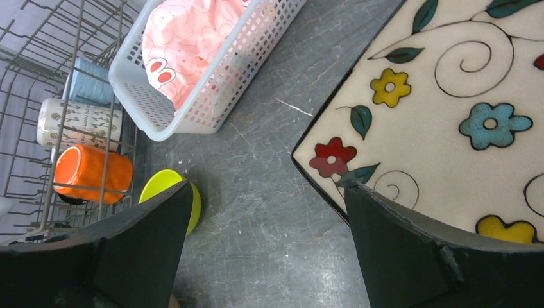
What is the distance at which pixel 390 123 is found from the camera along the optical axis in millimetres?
237

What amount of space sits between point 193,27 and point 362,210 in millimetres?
435

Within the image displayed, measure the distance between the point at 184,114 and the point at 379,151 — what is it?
235 mm

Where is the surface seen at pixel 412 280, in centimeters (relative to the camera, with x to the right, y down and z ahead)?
(4.1, 3.6, 7.9)

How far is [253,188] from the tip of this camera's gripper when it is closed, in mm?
244

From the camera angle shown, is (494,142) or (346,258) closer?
(494,142)

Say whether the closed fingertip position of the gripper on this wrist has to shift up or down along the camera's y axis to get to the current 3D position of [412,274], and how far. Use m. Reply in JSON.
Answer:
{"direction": "down", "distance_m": 0.018}

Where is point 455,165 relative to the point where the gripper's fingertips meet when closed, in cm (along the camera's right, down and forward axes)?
(13.7, -0.9, 5.2)

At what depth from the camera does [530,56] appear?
0.18 m

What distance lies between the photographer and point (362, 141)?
0.25 m

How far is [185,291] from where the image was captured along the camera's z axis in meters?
0.41

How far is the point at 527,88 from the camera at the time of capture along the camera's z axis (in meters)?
0.18

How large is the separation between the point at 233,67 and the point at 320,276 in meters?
0.29

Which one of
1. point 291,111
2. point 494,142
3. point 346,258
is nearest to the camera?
point 494,142

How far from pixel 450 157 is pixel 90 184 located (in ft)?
1.55

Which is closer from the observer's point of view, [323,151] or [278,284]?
[323,151]

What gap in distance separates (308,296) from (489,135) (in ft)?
0.78

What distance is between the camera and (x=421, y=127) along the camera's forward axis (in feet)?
0.72

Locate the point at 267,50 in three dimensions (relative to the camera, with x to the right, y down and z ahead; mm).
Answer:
(-5, -158, 419)

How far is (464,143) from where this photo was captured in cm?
20.1

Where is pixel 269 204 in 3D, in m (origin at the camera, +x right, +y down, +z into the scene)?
(-0.001, 0.066, 0.369)

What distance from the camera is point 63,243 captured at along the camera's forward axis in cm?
6.6

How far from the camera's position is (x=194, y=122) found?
389 mm

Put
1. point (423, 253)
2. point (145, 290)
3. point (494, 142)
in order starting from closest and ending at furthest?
point (423, 253)
point (145, 290)
point (494, 142)

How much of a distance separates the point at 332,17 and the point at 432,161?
0.27 meters

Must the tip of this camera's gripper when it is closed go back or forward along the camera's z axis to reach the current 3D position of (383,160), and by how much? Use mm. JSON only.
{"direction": "forward", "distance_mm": 86}

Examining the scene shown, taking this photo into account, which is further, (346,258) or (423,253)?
(346,258)
